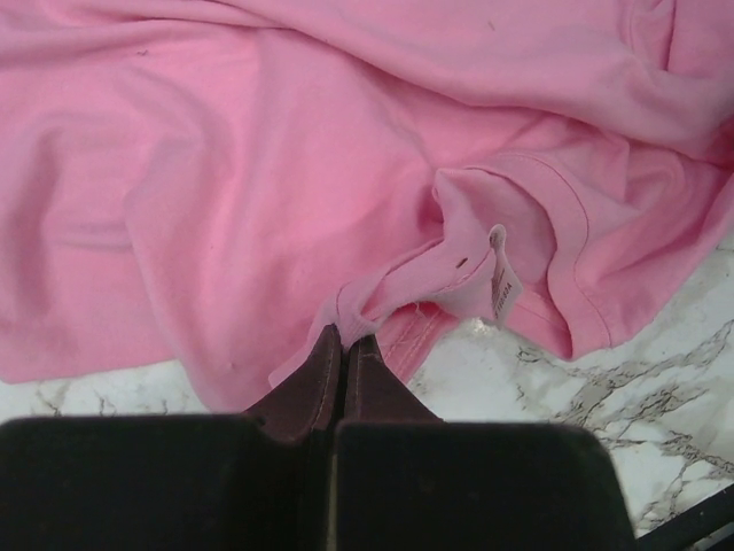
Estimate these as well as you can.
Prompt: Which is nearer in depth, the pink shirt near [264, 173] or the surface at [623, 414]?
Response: The pink shirt near [264, 173].

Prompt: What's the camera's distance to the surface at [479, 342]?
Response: 23.5 centimetres.

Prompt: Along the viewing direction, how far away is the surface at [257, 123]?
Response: 21.3 centimetres.

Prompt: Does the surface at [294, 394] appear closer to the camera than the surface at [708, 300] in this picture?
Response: Yes.

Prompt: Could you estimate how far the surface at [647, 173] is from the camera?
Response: 22.2 centimetres.

